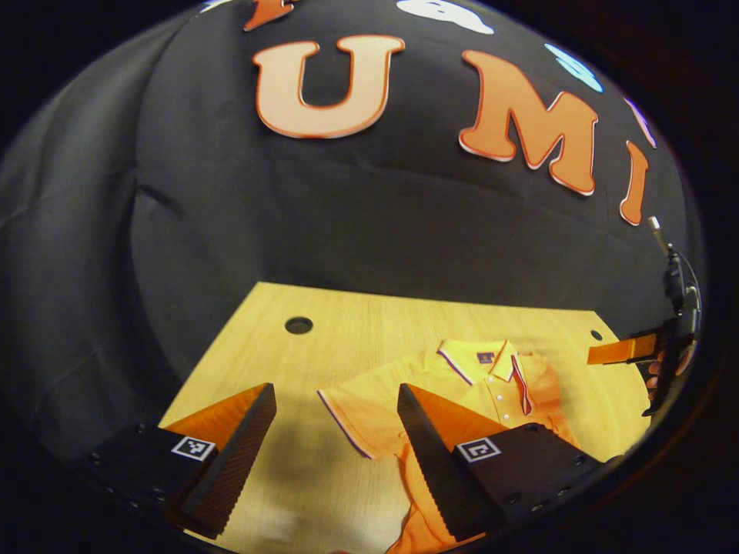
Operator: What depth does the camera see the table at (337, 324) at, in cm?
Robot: 49.9 cm.
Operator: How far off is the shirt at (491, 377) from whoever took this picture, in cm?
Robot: 38.1 cm.
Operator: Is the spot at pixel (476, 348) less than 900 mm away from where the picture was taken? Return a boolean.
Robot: True
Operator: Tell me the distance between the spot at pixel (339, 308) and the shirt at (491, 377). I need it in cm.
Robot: 36.6 cm.
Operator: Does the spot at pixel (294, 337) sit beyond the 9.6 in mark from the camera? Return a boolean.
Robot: True
